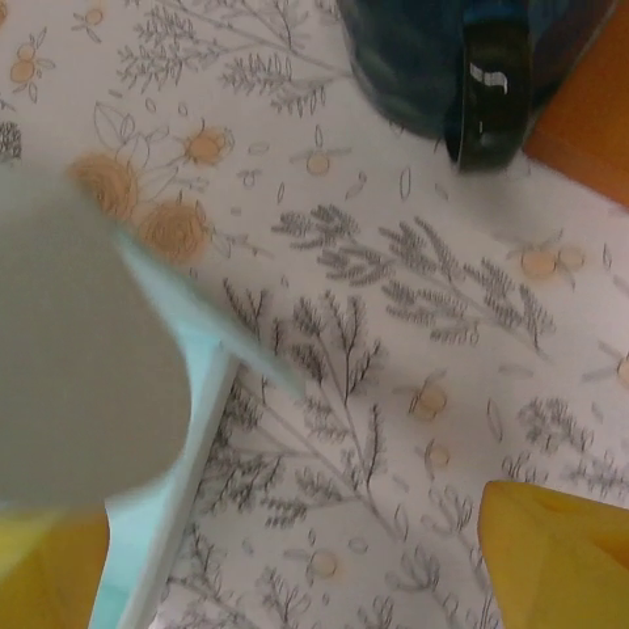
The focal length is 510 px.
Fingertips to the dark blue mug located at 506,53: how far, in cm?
10.9

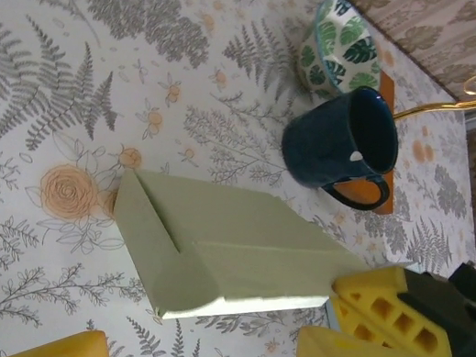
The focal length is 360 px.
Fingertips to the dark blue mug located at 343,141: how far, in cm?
28.9

